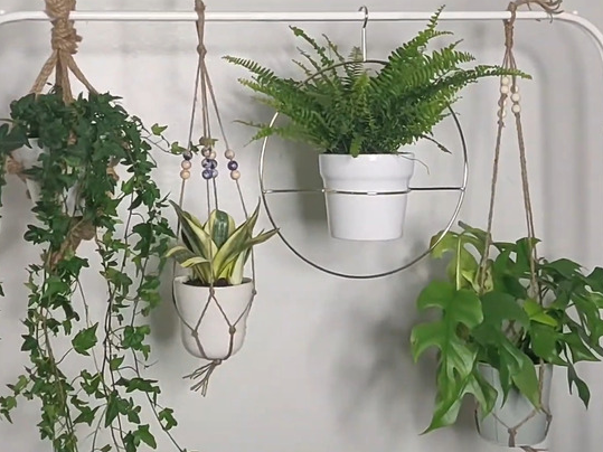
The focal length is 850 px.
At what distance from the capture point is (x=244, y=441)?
140 centimetres

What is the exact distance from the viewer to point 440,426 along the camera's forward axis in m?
1.22

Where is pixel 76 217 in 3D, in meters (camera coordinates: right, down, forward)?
(-0.30, -0.01, 1.13)

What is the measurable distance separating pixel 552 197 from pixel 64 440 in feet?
2.91

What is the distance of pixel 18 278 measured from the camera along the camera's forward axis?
131cm

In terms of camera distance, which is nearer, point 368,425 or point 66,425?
point 66,425

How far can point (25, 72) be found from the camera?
1.30 metres

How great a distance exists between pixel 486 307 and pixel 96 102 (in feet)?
2.00

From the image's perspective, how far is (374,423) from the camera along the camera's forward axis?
4.72 ft

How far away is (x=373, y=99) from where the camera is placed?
1.21m

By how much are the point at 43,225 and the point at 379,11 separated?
0.62 m

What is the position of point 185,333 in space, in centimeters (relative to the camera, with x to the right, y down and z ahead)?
(-17, 15, 121)

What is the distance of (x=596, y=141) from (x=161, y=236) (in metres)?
0.76

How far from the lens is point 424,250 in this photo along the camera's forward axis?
1.44m

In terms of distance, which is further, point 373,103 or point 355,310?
point 355,310

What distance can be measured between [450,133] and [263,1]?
38 cm

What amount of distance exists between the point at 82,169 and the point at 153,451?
1.70ft

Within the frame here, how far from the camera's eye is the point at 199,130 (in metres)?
1.35

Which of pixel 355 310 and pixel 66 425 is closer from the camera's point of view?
pixel 66 425

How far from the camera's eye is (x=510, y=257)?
1433 mm

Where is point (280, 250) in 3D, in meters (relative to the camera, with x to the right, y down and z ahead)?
(-0.03, 0.04, 1.40)
